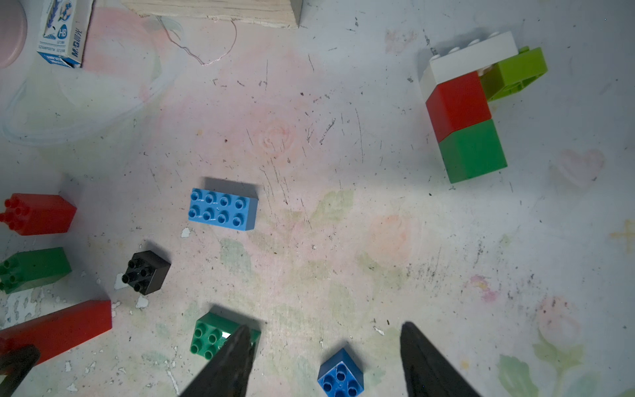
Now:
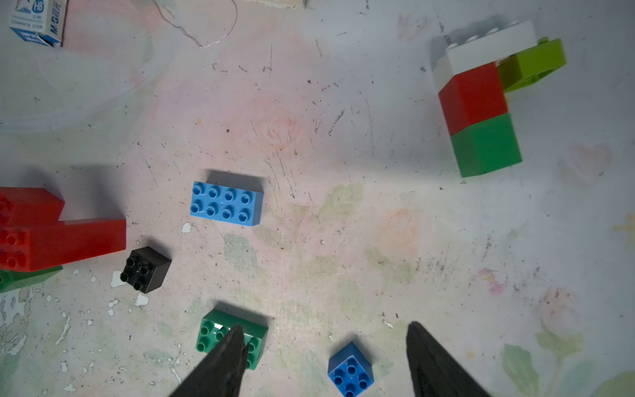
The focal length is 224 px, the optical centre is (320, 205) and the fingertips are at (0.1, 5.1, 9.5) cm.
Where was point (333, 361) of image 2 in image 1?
[324, 368]
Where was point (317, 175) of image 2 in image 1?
[309, 182]
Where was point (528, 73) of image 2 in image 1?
[510, 80]
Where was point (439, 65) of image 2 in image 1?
[424, 76]
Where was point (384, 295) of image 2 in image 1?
[375, 301]
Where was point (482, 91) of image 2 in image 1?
[465, 99]
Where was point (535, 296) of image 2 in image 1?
[531, 305]
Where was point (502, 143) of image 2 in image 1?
[487, 148]
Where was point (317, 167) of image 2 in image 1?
[309, 174]
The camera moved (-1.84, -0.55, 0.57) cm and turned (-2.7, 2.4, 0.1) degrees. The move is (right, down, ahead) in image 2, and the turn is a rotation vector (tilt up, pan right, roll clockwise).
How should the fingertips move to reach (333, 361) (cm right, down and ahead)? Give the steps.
Match in image 1: (324, 368)
Lens distortion: small
Corrected for the turn = (324, 368) rotated by (2.7, -2.4, -0.1) degrees = (315, 352)
Parallax in x = 315 − 333 = -18 px
Pixels from centre = 315 − 320 = -5 px
Depth = (focal length × move right − pixels from centre × move ahead) ÷ parallax = (224 × (-1.84) − (-5) × 0.57) ÷ (-18) = (-412.16 − (-2.85)) ÷ (-18) = -409.31 ÷ (-18) = 22.7 cm
Right of the camera ≈ 1.3 cm
Down from the camera ≈ 14.8 cm
From the fingertips = (right, down, depth) − fingertips = (1.3, 14.8, 22.7) − (0.1, 5.1, 9.5) = (1.2, 9.7, 13.2) cm
Is that point where the fingertips would close? no
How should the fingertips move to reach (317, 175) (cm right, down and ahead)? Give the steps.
Match in image 1: (309, 182)
Lens distortion: small
Corrected for the turn = (309, 182) rotated by (2.7, -2.4, -0.1) degrees = (299, 171)
Parallax in x = 299 − 317 = -18 px
Pixels from centre = 299 − 320 = -21 px
Depth = (focal length × move right − pixels from centre × move ahead) ÷ parallax = (224 × (-1.84) − (-21) × 0.57) ÷ (-18) = (-412.16 − (-11.97)) ÷ (-18) = -400.19 ÷ (-18) = 22.2 cm
Right of the camera ≈ -0.2 cm
Down from the camera ≈ -2.7 cm
From the fingertips = (right, down, depth) − fingertips = (-0.2, -2.7, 22.2) − (0.1, 5.1, 9.5) = (-0.3, -7.8, 12.7) cm
Is that point where the fingertips would close? no
